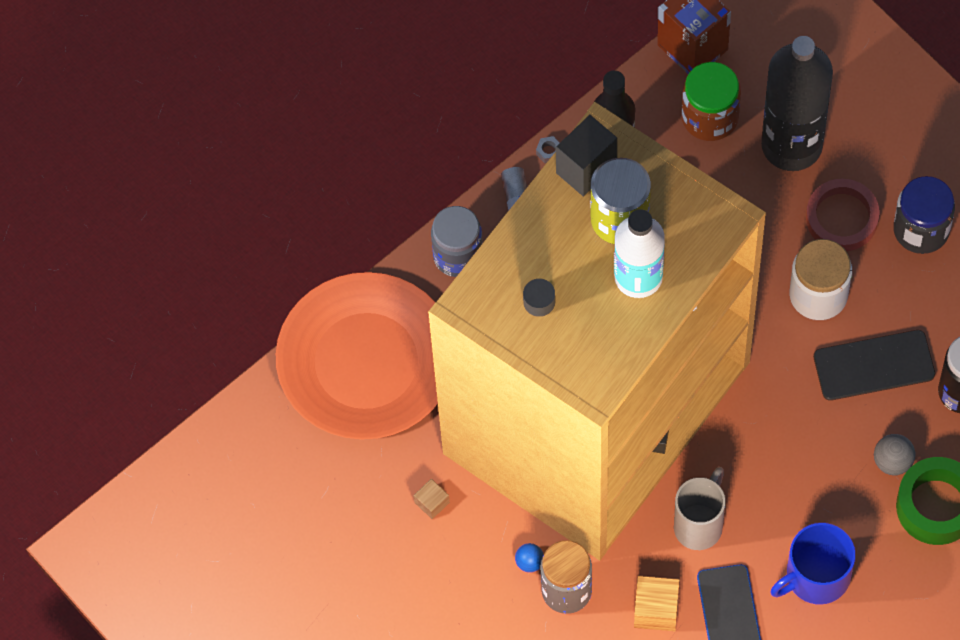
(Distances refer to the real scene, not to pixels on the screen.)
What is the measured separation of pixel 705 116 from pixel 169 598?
1006 millimetres

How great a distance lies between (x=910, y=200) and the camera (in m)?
5.290

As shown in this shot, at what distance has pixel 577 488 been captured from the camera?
500.5 cm

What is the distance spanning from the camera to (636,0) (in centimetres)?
626.5

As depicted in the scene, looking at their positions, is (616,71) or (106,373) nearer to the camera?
(616,71)

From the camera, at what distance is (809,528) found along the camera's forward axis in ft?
16.852

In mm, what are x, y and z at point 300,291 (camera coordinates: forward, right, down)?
(6085, -285, -45)

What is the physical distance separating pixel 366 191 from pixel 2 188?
0.587 m

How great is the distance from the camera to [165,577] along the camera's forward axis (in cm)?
521.9

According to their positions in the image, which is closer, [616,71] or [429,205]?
[616,71]

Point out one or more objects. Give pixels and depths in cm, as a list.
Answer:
- cube [656, 603]: 512.8 cm

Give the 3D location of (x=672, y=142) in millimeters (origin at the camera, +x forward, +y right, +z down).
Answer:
(5445, 274, -252)

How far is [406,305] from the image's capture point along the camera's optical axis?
5.347 metres

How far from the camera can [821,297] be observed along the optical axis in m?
5.254

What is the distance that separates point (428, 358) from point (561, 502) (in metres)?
0.340

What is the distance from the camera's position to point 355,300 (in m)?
5.355

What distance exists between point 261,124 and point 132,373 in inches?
18.61

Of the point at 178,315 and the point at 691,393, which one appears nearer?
the point at 691,393
